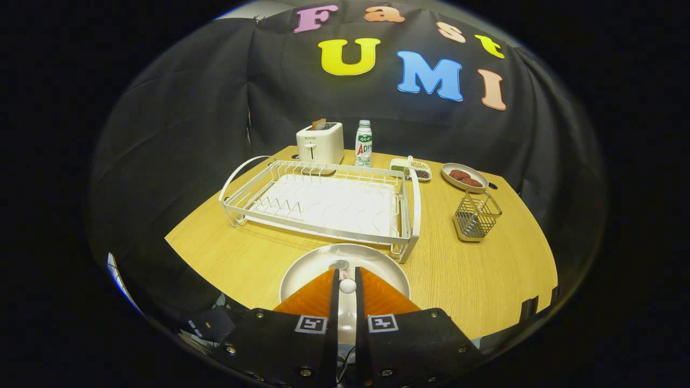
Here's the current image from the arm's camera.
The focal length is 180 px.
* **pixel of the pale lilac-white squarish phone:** Not in the image
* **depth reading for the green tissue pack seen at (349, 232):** Green tissue pack not visible
* **can see the plate:** Yes
* **the spot at pixel (481, 232) / the spot at pixel (298, 263) distance:** 38.5 cm
